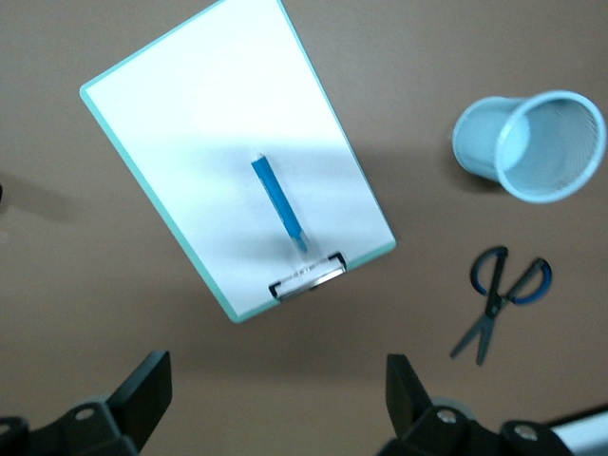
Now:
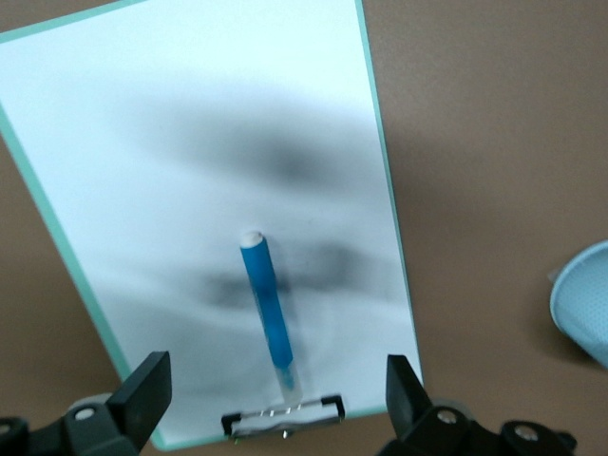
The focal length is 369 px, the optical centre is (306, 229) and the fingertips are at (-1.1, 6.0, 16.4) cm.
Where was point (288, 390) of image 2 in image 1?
[303, 252]
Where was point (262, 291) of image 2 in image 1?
[270, 187]
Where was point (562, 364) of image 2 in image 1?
[479, 195]
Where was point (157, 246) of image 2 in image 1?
[203, 176]
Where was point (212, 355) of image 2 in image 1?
[252, 242]
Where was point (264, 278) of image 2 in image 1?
[270, 179]
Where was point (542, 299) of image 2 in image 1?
[449, 153]
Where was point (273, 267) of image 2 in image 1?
[273, 172]
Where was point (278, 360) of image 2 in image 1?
[292, 232]
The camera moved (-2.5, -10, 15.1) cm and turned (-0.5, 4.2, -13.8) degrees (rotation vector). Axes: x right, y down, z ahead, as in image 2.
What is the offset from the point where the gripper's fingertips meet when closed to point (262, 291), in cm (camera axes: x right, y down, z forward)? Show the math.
Match in image 1: (270, 187)
Lens distortion: small
Without the rotation = (270, 187) rotated by (0.5, -4.2, 13.8) degrees = (254, 173)
Shift in y = 173 - 291 = -118 px
Pixels from centre = 173 - 229 = -56 px
Depth = (focal length * move down - pixels from centre * move ahead) / shift = (369 * (-10) - (-56) * 15.1) / (-118) = (-3690 - (-845.6)) / (-118) = -2844.4 / (-118) = 24.1 cm
Right of the camera = (x - centre x) * depth / focal length = (262 - 306) * 24.1 / 369 = -2.9 cm
Down from the camera = (y - centre y) * depth / focal length = (291 - 229) * 24.1 / 369 = 4.0 cm
Offset = (right, down, depth) - fingertips = (-2.9, 4.0, 24.1) - (-1.1, 6.0, 16.4) = (-1.8, -2.0, 7.7) cm
Between the fingers? no
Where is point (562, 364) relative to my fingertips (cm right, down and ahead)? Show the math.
Match in image 1: (479, 195)
Lens distortion: small
Without the rotation = (479, 195) rotated by (0.5, -4.2, 13.8) degrees = (451, 231)
Shift in y = 231 - 364 = -133 px
Pixels from centre = 231 - 229 = 2 px
Depth = (focal length * move down - pixels from centre * move ahead) / shift = (369 * (-10) - 2 * 15.1) / (-133) = (-3690 - 30.2) / (-133) = -3720.2 / (-133) = 28.0 cm
Right of the camera: about 19.7 cm
Down from the camera: about 10.4 cm
Offset = (right, down, depth) - fingertips = (19.7, 10.4, 28.0) - (-1.1, 6.0, 16.4) = (20.8, 4.4, 11.6) cm
Between the fingers? no
